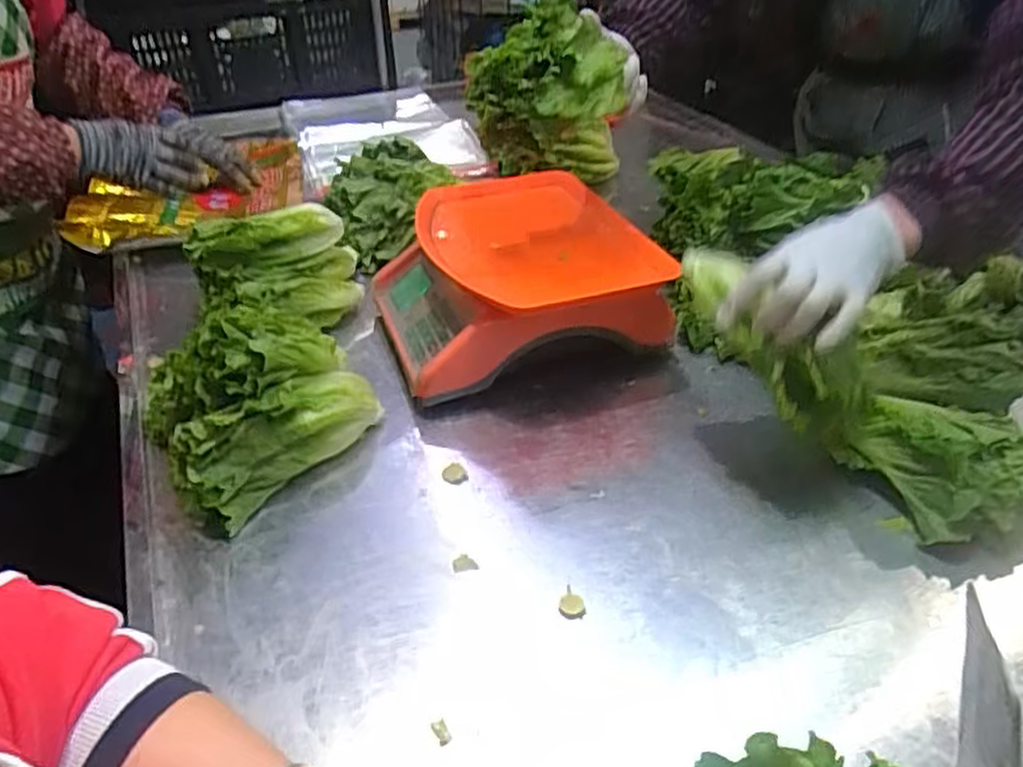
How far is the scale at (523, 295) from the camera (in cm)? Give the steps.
Endpoints: (384, 332), (676, 260)
Real size ~ 35.1 cm
Size in the image = sqrt((676 - 384)**2 + (332 - 260)**2) = 301 px
Focal length ~ 740 px
Distance from the camera = focal length * real size / size in the image = 740 * 35.1 / 301 = 86.3 cm
